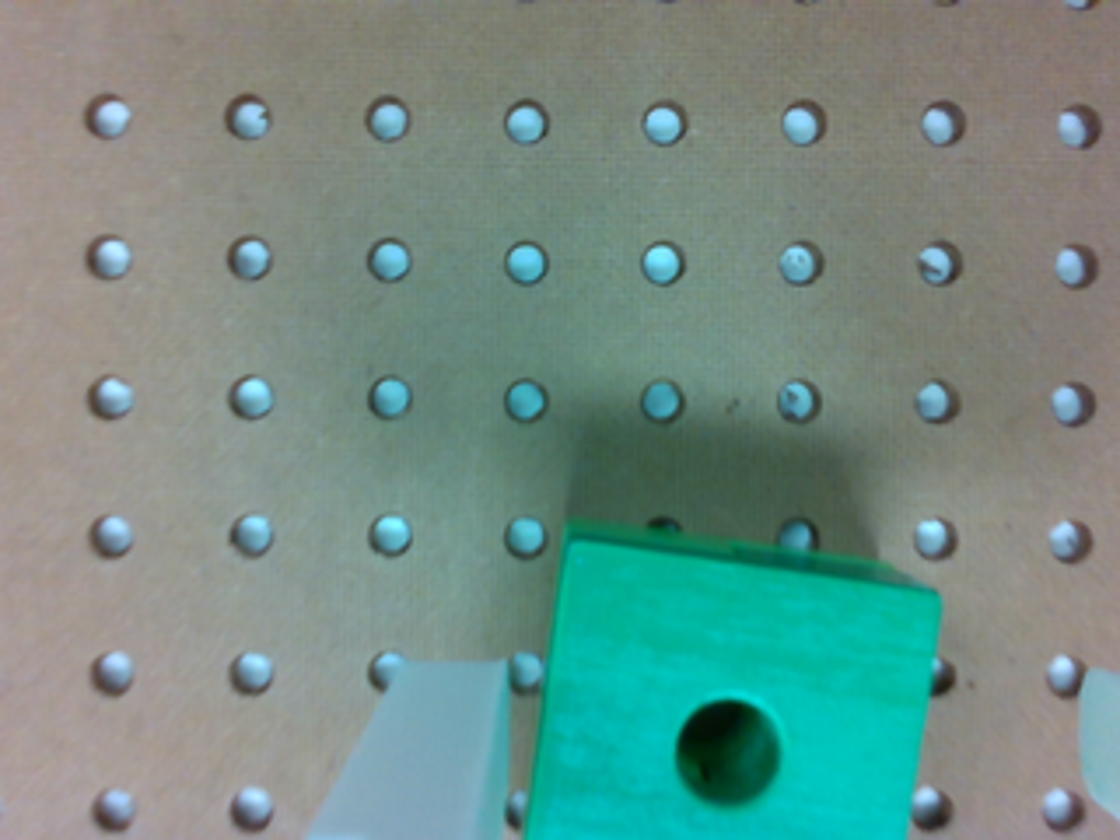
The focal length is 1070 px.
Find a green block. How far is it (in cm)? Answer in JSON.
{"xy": [736, 691], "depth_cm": 16.8}
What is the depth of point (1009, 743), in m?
0.202
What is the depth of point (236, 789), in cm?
20.0
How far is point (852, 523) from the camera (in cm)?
19.9
